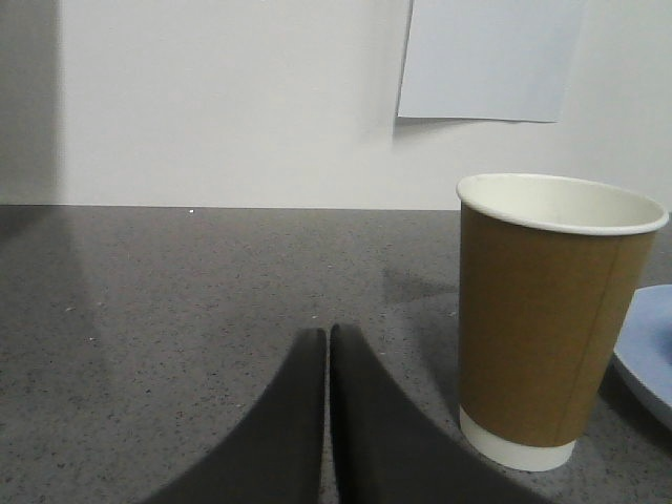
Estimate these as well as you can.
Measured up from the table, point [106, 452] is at 0 mm.
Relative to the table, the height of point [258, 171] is 44 mm.
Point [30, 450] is 0 mm above the table.
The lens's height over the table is 191 mm.
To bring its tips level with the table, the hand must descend 122 mm.
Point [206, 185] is 26 mm above the table.
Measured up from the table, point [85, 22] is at 203 mm.
